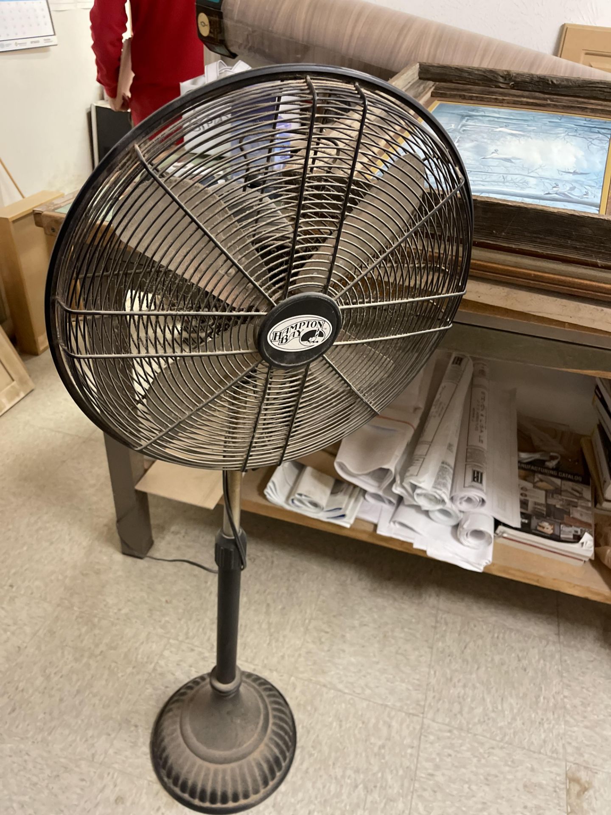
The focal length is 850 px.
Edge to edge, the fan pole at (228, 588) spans 0.04 metres.
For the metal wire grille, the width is 0.56 metres.
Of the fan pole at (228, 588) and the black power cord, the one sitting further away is the black power cord.
